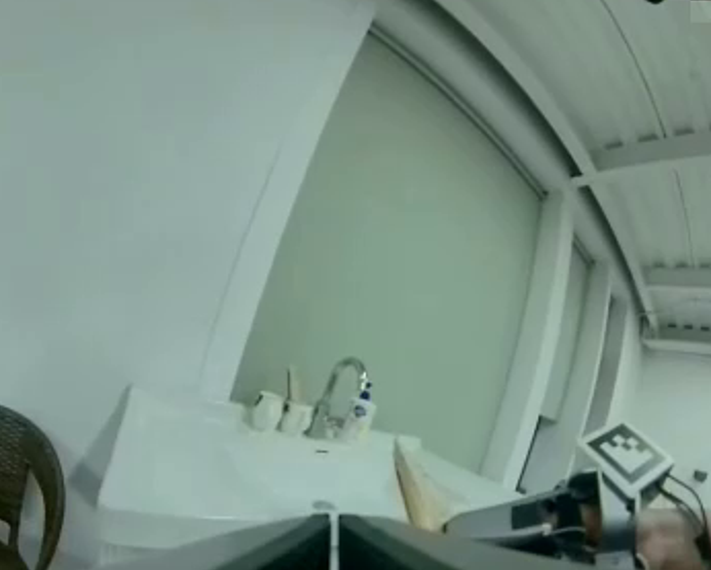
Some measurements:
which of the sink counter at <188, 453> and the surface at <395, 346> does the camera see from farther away The surface at <395, 346>
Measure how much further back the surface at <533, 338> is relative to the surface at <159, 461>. 138.9 cm
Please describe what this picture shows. The picture shows a white sink with a curved metal faucet, two pale cups and a pump bottle in front of a large pale panel, with a brown woven chair at the left and a device bearing a black-and-white square marker at the lower right.
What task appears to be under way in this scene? Possibly handling items at a sink
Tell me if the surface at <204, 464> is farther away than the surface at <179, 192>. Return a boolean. False
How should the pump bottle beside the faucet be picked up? Grasp it gently around its body and keep it upright, without pressing the pump.
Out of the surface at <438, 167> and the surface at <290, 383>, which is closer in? The surface at <290, 383>
